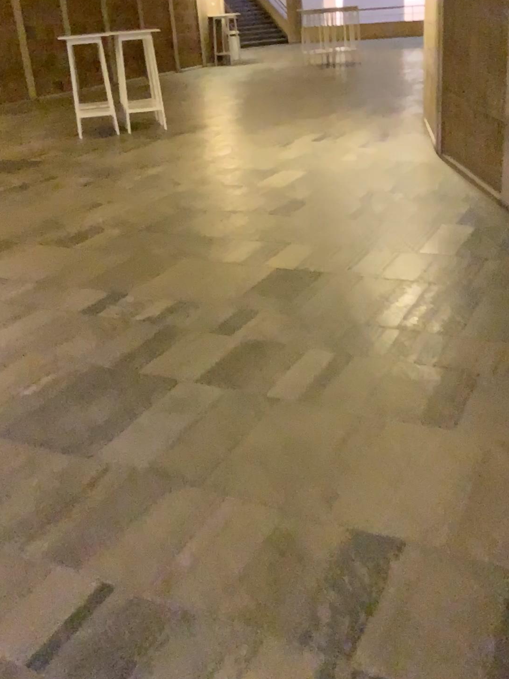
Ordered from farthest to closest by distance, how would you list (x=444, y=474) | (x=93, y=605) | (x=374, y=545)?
(x=444, y=474) → (x=374, y=545) → (x=93, y=605)

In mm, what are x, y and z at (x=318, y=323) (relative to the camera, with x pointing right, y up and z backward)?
(302, 76, -3517)

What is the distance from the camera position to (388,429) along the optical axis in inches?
104

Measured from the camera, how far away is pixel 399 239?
453 centimetres

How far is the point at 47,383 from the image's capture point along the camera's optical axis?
3.15m

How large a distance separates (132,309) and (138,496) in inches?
63.3

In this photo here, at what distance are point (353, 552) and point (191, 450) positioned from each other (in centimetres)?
75

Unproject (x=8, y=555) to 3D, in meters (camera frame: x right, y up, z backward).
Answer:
(-0.70, -0.61, -2.17)

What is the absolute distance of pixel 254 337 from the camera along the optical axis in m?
3.42

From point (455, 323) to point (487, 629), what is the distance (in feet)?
6.01

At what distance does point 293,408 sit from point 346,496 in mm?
578

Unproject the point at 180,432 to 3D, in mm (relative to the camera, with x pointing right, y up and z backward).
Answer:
(-265, -336, -2718)

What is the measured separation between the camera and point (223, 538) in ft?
7.14

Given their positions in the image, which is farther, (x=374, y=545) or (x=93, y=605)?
(x=374, y=545)

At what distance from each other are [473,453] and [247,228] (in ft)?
9.17

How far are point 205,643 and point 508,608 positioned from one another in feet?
2.43

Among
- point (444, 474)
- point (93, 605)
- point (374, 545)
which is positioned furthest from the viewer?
point (444, 474)

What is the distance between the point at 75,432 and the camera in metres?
2.77

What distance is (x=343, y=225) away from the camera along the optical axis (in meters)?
4.84

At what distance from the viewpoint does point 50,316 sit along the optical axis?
383 cm

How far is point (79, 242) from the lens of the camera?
493cm
